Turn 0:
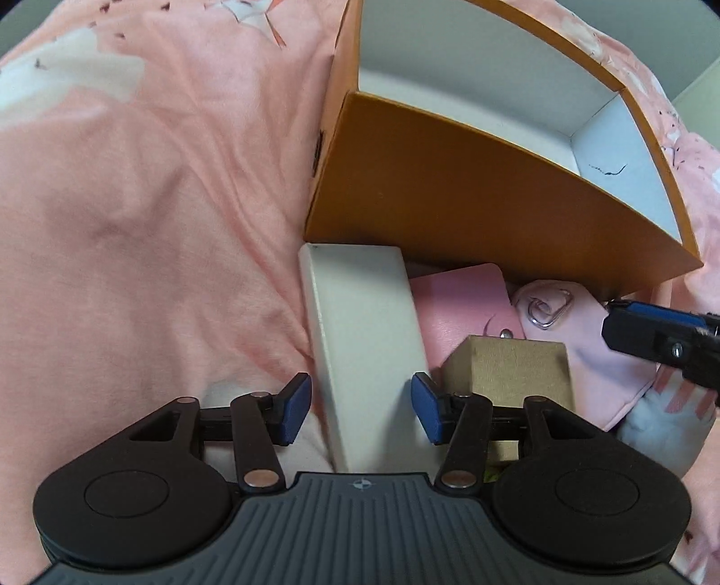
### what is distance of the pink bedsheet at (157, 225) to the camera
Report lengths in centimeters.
11.9

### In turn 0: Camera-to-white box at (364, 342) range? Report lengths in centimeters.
16.5

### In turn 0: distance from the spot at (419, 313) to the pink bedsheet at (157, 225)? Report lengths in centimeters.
14.9

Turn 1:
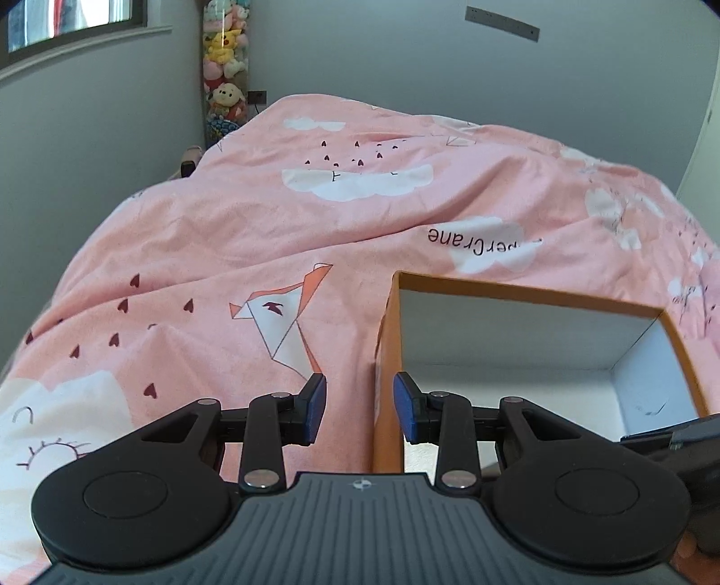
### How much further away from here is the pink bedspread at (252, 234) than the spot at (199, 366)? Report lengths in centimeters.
12.0

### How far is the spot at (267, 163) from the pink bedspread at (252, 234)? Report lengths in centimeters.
28.2

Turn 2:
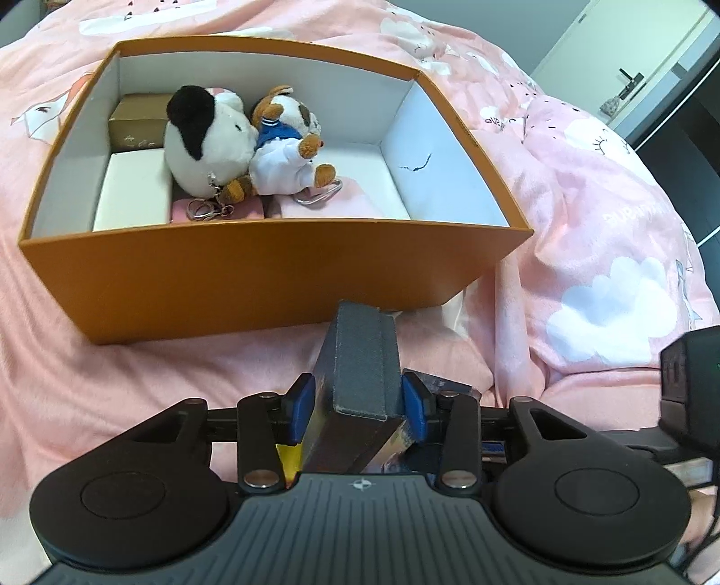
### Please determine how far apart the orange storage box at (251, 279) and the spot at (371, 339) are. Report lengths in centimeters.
6.6

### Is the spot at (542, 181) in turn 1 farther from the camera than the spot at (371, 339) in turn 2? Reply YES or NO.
YES

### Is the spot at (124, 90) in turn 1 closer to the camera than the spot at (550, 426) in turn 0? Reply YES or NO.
NO

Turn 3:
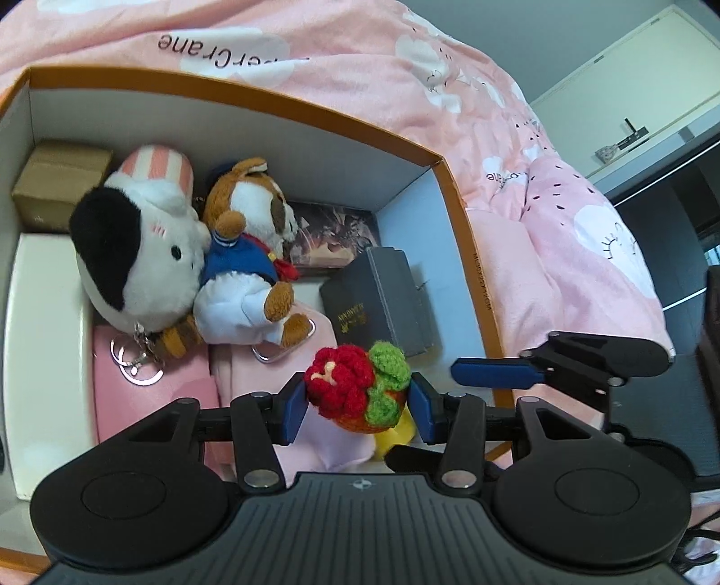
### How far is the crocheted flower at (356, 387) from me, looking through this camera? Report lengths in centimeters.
13.3

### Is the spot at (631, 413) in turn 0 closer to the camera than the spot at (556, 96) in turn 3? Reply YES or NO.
YES

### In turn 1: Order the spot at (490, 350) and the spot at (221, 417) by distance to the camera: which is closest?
spot at (221, 417)

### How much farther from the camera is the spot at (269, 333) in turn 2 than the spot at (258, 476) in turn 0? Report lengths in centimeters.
16.7

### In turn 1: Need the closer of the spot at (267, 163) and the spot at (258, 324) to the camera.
spot at (258, 324)

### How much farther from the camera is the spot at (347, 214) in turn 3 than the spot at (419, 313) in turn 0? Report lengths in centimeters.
8.9

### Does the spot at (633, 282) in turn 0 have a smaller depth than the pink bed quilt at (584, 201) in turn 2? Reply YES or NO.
YES

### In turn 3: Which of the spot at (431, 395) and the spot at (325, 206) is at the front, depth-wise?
spot at (431, 395)

